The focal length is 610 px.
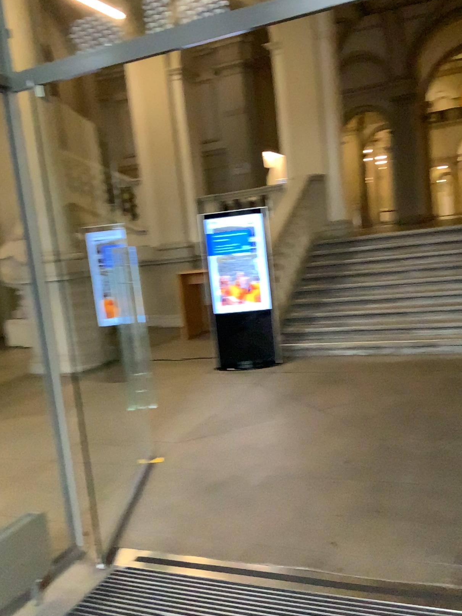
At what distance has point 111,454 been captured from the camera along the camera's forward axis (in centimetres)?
449

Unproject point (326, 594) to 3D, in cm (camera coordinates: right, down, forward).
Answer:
(39, 119, 250)

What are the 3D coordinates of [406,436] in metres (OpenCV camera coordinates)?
(1.21, 0.89, 4.19)

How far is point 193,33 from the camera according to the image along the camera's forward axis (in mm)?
2479

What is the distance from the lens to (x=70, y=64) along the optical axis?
107 inches

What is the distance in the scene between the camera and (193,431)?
4.87m

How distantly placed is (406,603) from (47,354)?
75.5 inches

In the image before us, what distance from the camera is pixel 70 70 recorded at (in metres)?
2.72

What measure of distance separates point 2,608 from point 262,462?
6.38ft

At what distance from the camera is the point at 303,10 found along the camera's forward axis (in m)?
2.32

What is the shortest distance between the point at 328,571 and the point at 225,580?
18.0 inches

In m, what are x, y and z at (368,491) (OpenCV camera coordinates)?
(0.78, 1.03, 3.42)

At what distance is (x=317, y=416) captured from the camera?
485 centimetres

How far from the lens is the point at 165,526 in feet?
10.7

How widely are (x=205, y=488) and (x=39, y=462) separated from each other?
4.76 ft

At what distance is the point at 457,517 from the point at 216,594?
1.29m

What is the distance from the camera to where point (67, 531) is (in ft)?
10.3
